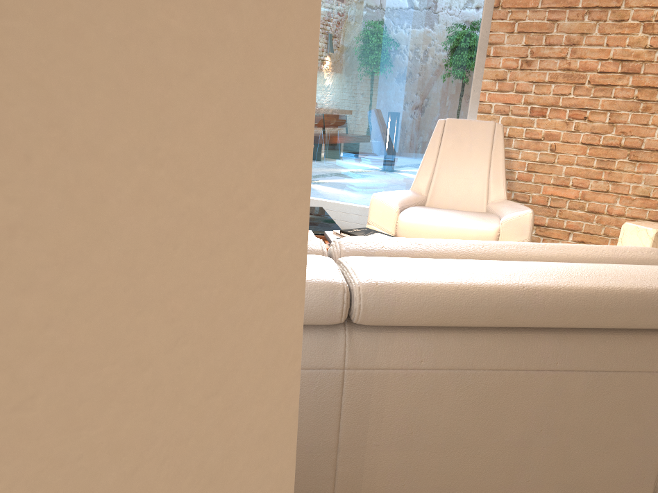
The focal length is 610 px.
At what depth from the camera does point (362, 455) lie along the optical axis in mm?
1221

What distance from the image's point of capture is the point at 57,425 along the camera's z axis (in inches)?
17.3

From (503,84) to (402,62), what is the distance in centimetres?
87

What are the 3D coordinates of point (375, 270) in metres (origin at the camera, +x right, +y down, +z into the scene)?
(0.09, 0.05, 1.20)

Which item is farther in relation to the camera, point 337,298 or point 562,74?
point 562,74

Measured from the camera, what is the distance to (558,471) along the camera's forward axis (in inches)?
51.7

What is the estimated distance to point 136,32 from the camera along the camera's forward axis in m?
0.46

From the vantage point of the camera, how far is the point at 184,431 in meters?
0.57

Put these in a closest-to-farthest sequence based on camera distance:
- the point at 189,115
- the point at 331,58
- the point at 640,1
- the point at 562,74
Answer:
the point at 189,115 → the point at 640,1 → the point at 562,74 → the point at 331,58

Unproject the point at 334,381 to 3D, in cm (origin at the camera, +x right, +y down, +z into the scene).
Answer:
(1, 26, 117)

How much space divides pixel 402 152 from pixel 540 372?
405cm

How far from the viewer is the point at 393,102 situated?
5.14 m

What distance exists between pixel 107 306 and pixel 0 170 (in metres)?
0.13

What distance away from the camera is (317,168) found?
5595 millimetres

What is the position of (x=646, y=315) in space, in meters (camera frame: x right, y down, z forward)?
(0.65, 0.14, 1.23)

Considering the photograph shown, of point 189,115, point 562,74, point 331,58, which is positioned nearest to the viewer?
point 189,115

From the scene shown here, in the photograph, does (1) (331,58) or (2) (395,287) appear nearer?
(2) (395,287)

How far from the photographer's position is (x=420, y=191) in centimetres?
438

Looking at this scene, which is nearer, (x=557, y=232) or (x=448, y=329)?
(x=448, y=329)

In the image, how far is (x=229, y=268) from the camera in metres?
0.59

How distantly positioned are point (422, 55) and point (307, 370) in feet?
13.9

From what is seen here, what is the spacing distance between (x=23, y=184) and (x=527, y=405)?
1.12 m

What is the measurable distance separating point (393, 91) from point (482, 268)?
4065 mm
